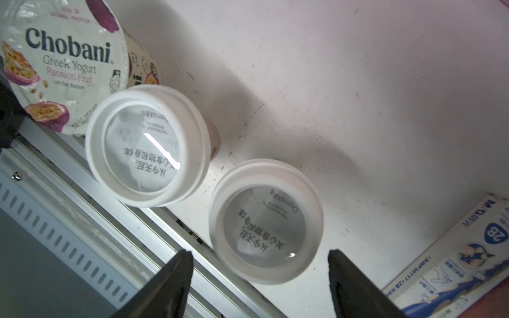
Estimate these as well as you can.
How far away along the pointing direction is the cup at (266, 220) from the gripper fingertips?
Estimated 0.7 inches.
